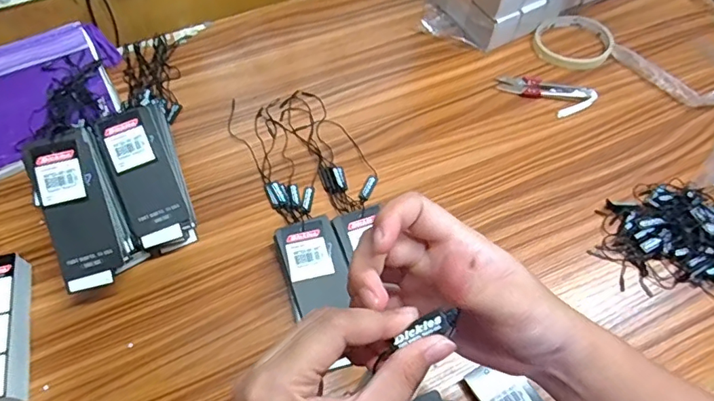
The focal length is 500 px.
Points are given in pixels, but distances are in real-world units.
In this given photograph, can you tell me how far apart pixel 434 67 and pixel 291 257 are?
0.297 meters

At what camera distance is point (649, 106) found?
1.869 ft

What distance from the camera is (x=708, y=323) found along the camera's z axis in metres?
0.440

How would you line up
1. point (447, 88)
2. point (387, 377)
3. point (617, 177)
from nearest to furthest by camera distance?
point (387, 377), point (617, 177), point (447, 88)

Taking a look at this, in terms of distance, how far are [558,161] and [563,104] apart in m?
0.076

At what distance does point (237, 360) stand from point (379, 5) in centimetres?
46.4

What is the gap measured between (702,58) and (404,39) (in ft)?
1.167

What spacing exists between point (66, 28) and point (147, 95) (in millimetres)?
136

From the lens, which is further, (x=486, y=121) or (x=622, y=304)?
(x=486, y=121)

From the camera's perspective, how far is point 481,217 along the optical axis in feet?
1.579

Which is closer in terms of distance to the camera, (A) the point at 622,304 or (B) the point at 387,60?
(A) the point at 622,304

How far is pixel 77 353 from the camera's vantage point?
15.89 inches

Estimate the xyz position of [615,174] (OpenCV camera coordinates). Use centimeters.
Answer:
(26.2, -2.6, 51.7)

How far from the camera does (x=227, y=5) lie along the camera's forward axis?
627 millimetres

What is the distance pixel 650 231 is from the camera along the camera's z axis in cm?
47.2

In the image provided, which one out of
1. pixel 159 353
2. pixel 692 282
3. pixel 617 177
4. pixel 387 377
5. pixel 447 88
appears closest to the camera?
pixel 387 377

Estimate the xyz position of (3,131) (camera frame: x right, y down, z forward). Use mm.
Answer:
(-368, -72, 501)

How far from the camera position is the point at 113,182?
0.422 meters

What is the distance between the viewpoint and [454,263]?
243 mm

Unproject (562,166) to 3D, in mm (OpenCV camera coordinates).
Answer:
(211, -35, 522)

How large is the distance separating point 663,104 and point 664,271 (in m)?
0.214

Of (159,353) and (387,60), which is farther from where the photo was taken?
(387,60)

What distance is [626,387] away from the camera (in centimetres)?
27.6
